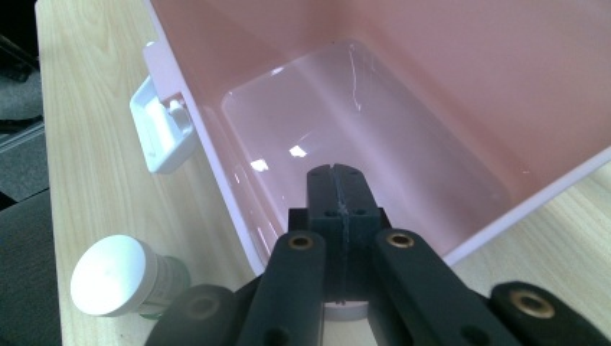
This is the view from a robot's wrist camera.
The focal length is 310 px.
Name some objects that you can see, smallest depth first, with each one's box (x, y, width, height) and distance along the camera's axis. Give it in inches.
- clear jar with white lid: [71, 235, 119, 84]; 6.2 in
- pink plastic box: [144, 0, 467, 272]; 8.9 in

